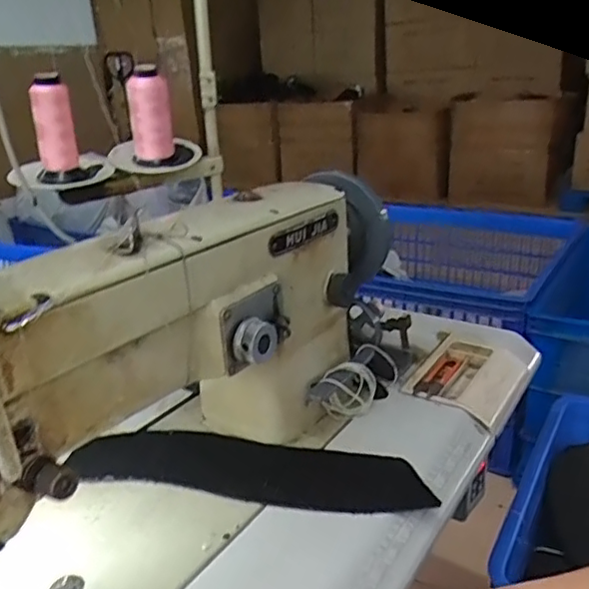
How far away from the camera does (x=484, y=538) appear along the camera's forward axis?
1471mm

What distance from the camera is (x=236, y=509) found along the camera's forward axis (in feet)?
1.628

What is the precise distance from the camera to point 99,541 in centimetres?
47.6

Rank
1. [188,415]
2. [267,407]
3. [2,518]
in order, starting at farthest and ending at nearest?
[188,415], [267,407], [2,518]

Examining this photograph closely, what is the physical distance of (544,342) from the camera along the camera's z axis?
1.460 meters

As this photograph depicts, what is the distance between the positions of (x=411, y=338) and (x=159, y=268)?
41.9 cm

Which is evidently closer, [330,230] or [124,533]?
[124,533]

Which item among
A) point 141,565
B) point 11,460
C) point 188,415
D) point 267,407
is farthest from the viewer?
point 188,415

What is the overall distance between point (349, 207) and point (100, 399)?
33.9 cm

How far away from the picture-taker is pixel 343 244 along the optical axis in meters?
0.606

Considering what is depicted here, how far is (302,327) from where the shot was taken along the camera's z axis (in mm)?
575

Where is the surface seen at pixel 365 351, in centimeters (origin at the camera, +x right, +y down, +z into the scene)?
(7.8, 6.3, 65.6)

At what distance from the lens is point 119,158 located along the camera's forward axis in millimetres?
818

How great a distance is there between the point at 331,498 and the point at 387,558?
0.218ft

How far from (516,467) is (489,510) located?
0.566ft

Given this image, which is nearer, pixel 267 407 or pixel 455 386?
pixel 267 407

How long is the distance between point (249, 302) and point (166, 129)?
0.397m

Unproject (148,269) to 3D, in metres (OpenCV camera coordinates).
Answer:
(-0.100, -0.017, 0.411)

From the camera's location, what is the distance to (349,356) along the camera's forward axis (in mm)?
665

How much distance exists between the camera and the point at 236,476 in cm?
53.3

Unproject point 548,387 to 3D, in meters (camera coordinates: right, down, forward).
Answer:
(0.618, 0.227, 1.461)

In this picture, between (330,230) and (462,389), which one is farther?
(462,389)

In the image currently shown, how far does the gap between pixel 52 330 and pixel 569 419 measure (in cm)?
76.1
